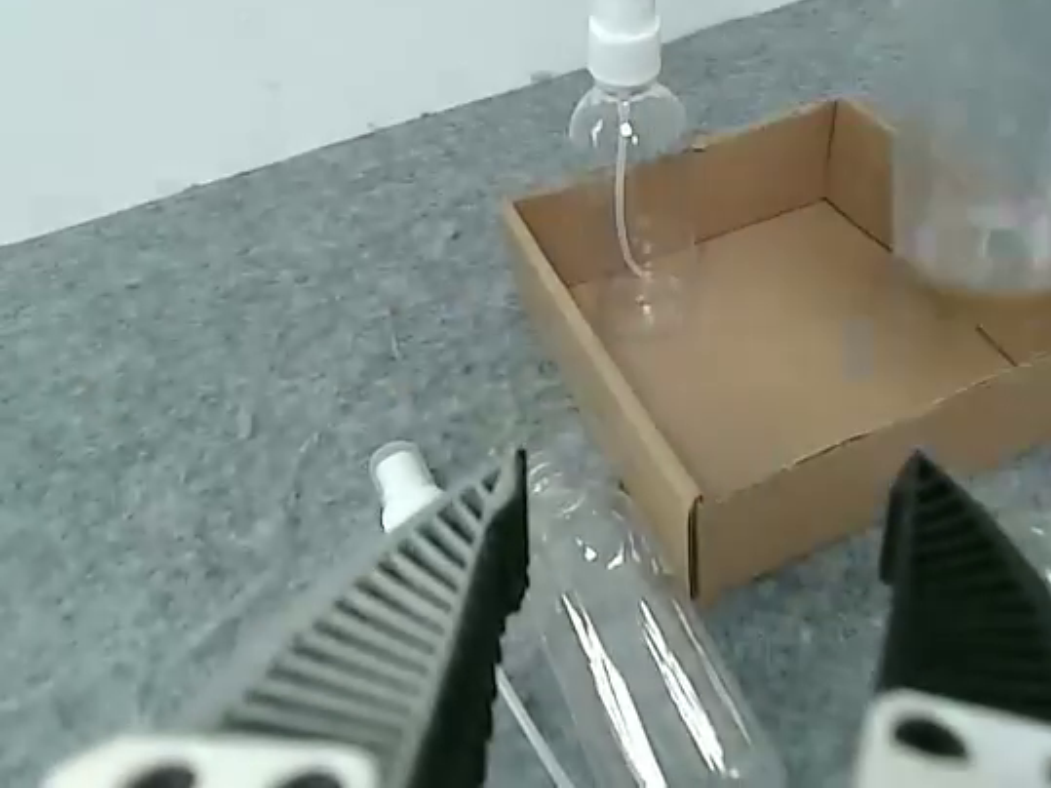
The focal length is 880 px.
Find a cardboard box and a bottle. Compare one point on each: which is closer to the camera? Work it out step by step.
Cardboard box: pixel (761, 426), depth ≈ 37.1 cm
Bottle: pixel (626, 632), depth ≈ 29.4 cm
Comparison: 29.4 < 37.1
Closer to the camera: bottle
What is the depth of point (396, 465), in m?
0.356
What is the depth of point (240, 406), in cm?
40.2
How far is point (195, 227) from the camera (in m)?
0.507
